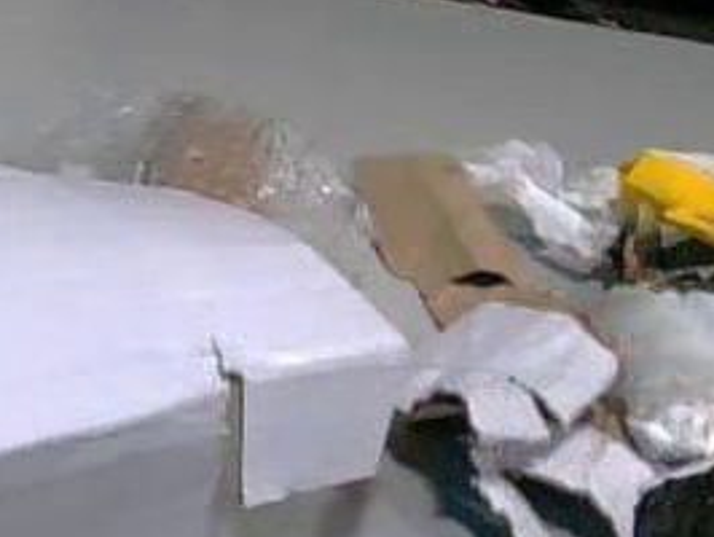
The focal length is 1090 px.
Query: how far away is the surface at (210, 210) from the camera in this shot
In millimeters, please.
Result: 304 mm
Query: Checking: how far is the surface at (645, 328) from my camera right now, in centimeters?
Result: 37.2 cm
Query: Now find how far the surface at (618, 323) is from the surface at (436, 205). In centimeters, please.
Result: 12.2 cm
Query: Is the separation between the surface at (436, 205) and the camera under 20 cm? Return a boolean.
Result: false
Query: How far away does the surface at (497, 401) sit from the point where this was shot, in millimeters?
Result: 317 mm
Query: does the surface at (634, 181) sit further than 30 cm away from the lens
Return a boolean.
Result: true
